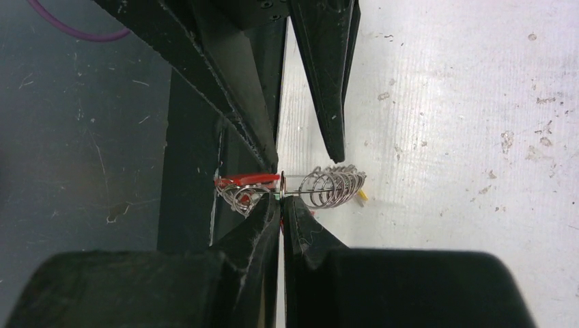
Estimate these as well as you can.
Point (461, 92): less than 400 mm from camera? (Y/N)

Y

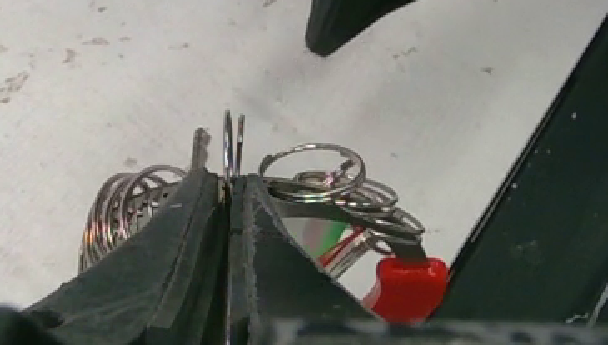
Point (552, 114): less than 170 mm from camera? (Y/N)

N

